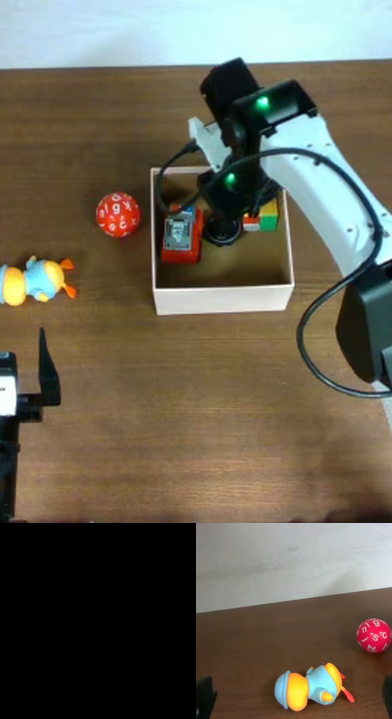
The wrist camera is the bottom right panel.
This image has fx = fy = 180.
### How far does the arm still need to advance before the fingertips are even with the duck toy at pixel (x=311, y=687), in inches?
4.5 in ahead.

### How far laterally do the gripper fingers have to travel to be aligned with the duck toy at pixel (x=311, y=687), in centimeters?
From here, 1.6 cm to the right.

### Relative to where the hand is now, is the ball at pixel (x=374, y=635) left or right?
I'm going with right.

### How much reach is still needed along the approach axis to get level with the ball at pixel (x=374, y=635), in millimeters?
Still 204 mm.

